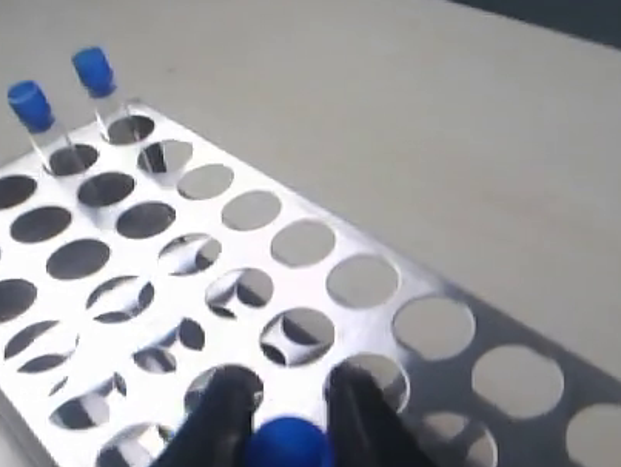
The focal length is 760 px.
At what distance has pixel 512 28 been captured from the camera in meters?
0.521

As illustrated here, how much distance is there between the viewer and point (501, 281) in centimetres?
33.8

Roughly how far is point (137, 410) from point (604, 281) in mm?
218

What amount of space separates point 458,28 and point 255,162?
0.198 metres

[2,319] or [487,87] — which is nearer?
[2,319]

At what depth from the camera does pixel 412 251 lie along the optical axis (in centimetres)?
35.9

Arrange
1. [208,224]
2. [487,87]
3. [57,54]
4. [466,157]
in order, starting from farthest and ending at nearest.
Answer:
[57,54], [487,87], [466,157], [208,224]

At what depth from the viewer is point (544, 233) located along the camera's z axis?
0.359 metres

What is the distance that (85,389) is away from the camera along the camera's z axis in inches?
8.13

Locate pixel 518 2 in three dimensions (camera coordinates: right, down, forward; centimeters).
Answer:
(24.9, -27.7, 91.4)

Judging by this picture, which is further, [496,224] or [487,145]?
[487,145]

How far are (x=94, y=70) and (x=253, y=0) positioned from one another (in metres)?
0.371

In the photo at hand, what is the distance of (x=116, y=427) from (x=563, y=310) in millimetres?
201

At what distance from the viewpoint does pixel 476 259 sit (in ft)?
1.150

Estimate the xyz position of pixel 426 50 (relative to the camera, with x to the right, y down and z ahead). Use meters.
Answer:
(0.078, -0.124, 0.513)

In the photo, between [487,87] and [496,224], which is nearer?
[496,224]

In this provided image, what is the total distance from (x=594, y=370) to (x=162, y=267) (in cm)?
13.1

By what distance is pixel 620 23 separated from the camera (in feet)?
2.669

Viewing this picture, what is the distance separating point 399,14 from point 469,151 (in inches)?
7.41

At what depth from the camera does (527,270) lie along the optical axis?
0.342 m

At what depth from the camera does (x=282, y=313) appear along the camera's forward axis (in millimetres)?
222

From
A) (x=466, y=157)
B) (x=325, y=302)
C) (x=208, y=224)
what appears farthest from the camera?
(x=466, y=157)

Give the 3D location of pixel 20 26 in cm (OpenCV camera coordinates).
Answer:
(-24.0, -17.1, 62.7)
